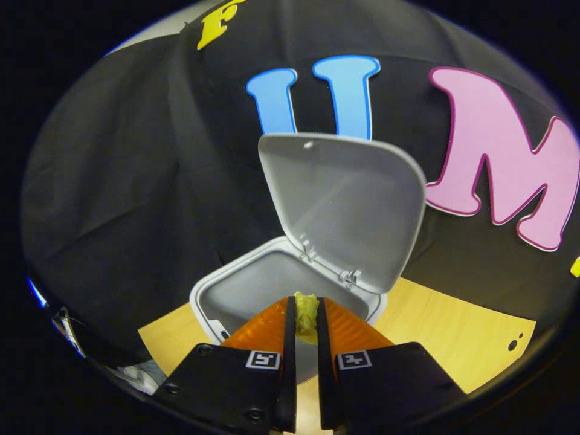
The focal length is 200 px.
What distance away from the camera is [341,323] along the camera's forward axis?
3.89 inches

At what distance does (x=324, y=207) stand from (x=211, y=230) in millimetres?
641

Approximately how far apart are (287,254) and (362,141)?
0.876 ft

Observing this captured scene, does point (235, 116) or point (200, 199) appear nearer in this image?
point (235, 116)

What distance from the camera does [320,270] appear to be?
0.293m

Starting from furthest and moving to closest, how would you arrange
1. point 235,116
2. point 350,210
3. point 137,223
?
1. point 137,223
2. point 235,116
3. point 350,210

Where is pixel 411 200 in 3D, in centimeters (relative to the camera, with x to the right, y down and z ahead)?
(8.6, -1.5, 11.9)

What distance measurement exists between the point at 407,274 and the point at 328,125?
1.595 ft

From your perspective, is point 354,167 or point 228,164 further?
point 228,164

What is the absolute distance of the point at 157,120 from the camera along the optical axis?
51.7 cm

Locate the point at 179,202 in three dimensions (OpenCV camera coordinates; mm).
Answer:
(-452, -71, 702)

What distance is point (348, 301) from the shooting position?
0.825 ft

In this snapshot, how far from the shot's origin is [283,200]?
29.2 centimetres

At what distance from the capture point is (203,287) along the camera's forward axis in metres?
0.251

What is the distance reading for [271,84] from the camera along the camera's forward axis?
14.83 inches

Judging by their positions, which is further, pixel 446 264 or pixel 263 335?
pixel 446 264

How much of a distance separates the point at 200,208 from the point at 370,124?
2.192 ft

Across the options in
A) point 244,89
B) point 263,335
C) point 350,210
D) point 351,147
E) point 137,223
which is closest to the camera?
point 263,335

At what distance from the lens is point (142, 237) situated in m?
0.646

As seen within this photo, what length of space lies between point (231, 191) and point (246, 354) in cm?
68.2

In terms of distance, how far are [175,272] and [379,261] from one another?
3.052ft

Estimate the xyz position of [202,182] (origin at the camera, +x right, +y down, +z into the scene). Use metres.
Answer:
(-0.344, -0.158, 0.693)

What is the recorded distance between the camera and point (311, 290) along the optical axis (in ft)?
1.088
